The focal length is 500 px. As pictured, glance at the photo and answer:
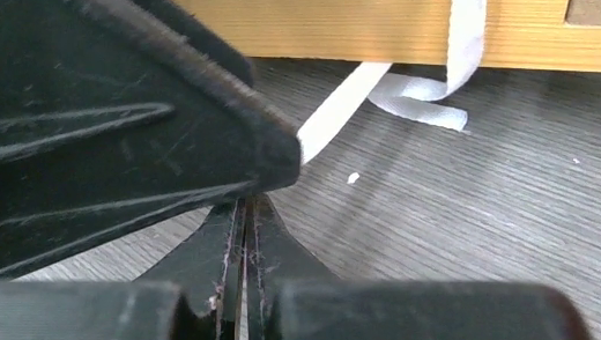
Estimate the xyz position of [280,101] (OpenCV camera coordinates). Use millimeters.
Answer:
(-10, -34, 245)

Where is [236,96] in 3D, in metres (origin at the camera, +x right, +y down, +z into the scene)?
(-0.013, -0.015, 0.102)

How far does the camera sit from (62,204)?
0.098 meters

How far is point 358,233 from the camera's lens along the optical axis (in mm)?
202

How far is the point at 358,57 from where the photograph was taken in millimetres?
176

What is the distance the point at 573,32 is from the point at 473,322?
0.134 metres

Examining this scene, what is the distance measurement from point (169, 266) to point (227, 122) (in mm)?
32

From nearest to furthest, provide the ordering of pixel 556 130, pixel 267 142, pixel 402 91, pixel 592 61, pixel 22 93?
pixel 22 93 → pixel 267 142 → pixel 592 61 → pixel 556 130 → pixel 402 91

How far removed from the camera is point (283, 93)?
0.808 ft

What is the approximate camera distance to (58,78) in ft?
0.277

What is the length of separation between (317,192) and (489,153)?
70mm

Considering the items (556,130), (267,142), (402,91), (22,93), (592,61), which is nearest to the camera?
(22,93)

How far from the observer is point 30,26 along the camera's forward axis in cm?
7.8

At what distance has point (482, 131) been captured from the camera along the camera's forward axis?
21.0 cm

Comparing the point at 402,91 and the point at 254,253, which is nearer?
the point at 254,253

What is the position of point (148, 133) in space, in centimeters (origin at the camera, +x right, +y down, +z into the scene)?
(-3.0, -0.7, 9.7)

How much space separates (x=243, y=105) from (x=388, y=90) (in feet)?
0.449

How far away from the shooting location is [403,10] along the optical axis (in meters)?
0.156

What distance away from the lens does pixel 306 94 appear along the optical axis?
242mm

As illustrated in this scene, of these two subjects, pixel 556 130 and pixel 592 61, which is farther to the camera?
pixel 556 130

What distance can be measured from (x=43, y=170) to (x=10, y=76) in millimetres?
20

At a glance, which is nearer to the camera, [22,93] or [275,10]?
[22,93]
